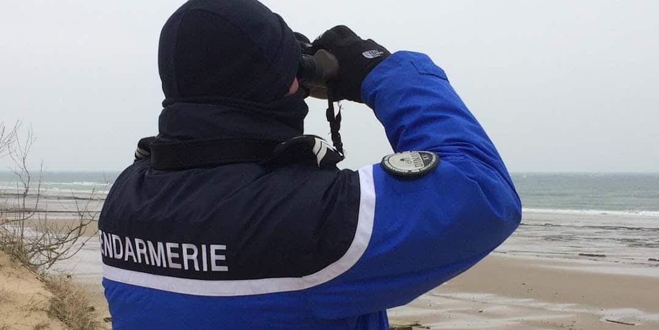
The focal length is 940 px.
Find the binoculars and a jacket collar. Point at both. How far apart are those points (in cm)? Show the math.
Binoculars: at (315, 67), depth ~ 154.8 cm
Jacket collar: at (232, 118), depth ~ 141.0 cm
Offset in the image plane ~ 15.3 cm
Depth offset = 154.8 - 141.0 = 13.8 cm
Straight-line distance = sqrt(offset in the image plane**2 + depth offset**2) = sqrt(15.3**2 + 13.8**2) = 20.6 cm
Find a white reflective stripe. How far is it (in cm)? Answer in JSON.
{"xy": [266, 283], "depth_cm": 134.7}
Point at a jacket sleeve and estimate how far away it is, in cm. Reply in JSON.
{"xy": [423, 205], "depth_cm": 132.2}
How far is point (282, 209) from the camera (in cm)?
133.4
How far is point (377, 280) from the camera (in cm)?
134.0
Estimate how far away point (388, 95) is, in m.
1.51
